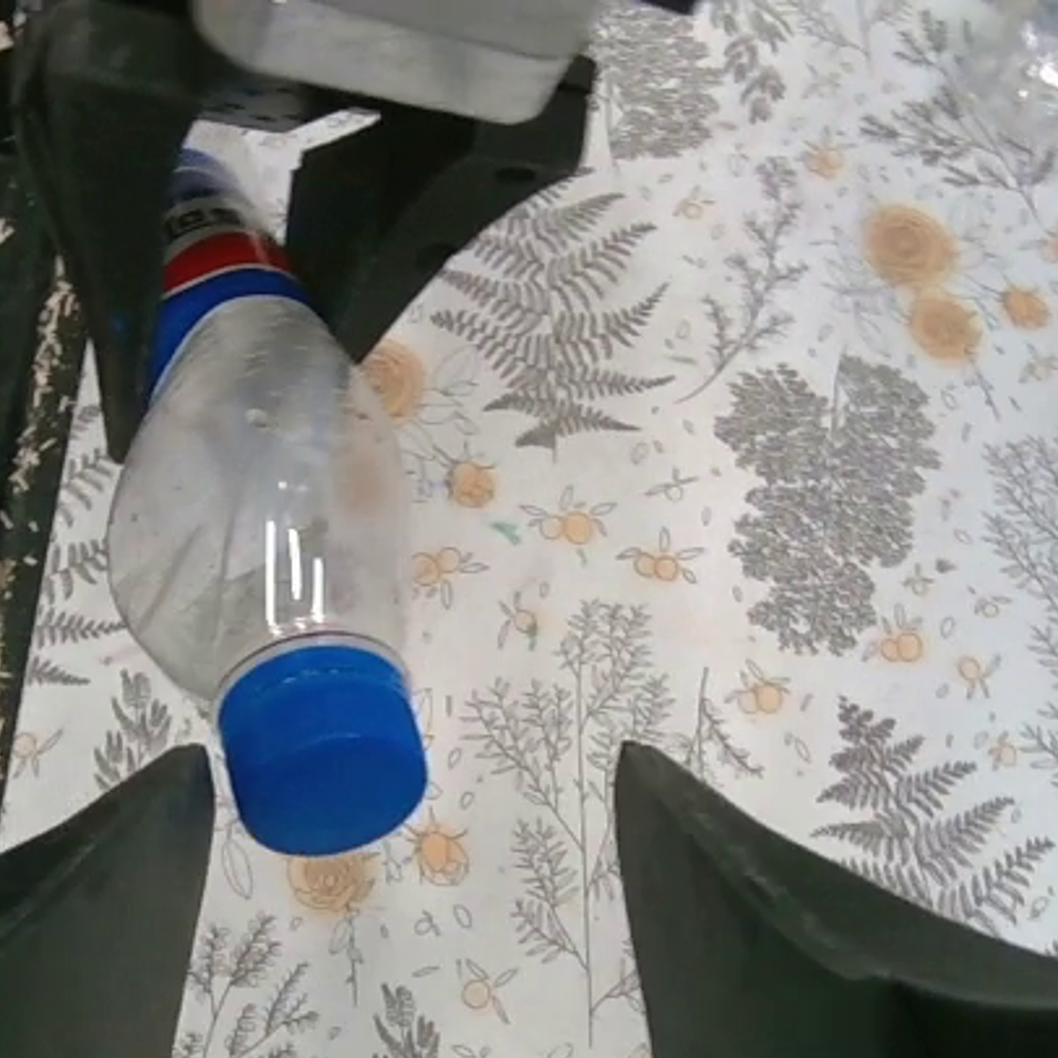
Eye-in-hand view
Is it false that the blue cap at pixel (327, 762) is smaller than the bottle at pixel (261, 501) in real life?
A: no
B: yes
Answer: A
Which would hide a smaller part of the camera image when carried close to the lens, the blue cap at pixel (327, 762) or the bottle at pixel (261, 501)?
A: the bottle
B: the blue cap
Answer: B
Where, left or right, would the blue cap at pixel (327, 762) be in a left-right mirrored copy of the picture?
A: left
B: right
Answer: B
